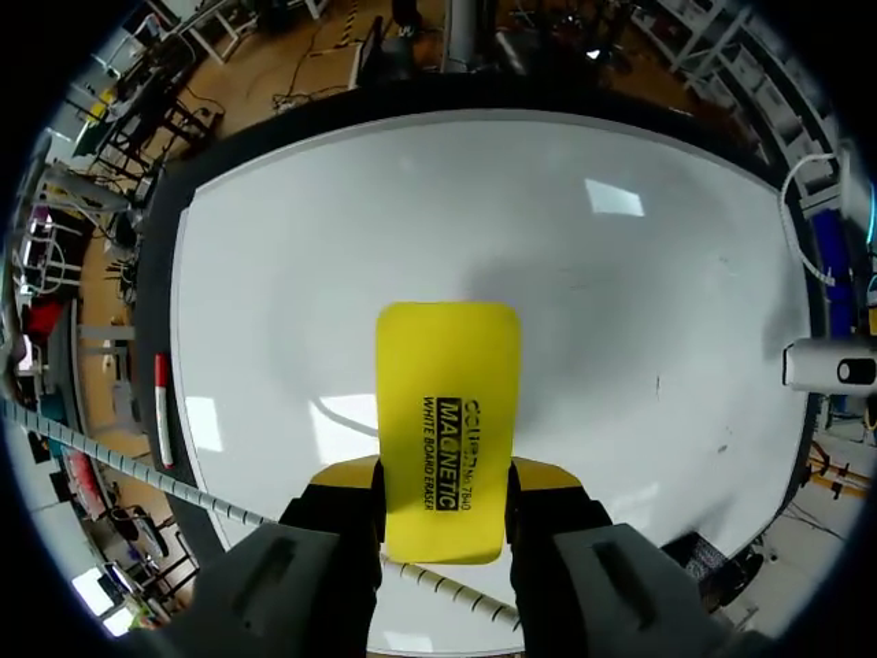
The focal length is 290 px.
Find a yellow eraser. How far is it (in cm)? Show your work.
Location: (448, 357)
Endpoints: (378, 432), (513, 432)
Size in pixels = 513 − 378 = 135 px
Real size ≈ 4.8 cm
Depth = focal length × real size ÷ size in pixels = 290 × 4.8 ÷ 135 = 10.3 cm
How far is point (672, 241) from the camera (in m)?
0.182
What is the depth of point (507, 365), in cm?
9.9
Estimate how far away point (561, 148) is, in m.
0.187
